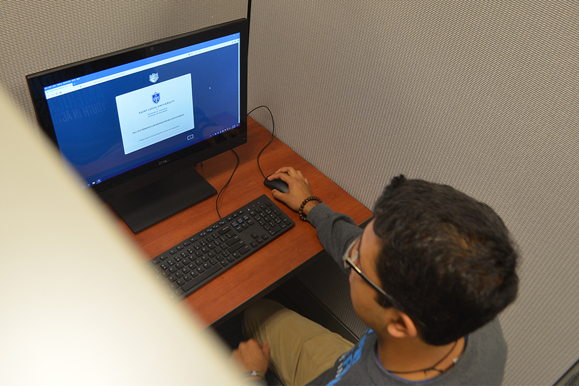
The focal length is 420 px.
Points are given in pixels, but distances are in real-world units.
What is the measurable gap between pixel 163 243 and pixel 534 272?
2.87 ft

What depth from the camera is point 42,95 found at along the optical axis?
2.57ft

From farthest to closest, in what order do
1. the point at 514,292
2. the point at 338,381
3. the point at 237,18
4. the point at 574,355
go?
the point at 237,18 → the point at 574,355 → the point at 338,381 → the point at 514,292

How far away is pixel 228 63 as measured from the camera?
1.04 meters

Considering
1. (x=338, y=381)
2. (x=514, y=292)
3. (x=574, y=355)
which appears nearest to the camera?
(x=514, y=292)

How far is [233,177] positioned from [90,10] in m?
0.55

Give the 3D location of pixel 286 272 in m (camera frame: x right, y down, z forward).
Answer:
(-0.01, 0.19, 1.01)

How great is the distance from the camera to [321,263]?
1.49m

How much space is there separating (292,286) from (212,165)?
0.65 metres

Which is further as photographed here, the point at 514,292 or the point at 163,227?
the point at 163,227

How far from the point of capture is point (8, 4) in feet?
2.67

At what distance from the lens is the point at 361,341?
0.88 meters

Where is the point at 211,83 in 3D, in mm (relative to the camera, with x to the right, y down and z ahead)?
(-192, -272, 1042)

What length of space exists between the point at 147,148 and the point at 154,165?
61 millimetres

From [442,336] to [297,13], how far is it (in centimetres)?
88

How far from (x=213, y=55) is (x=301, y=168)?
18.1 inches

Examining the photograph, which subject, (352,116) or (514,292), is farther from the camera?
(352,116)

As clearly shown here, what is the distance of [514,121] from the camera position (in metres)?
0.84

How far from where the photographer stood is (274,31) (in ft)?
3.98

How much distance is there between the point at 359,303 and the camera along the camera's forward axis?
781mm

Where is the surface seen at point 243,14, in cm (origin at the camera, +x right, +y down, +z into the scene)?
(-13, -53, 124)

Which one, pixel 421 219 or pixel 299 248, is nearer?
pixel 421 219

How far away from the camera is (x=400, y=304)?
681 millimetres
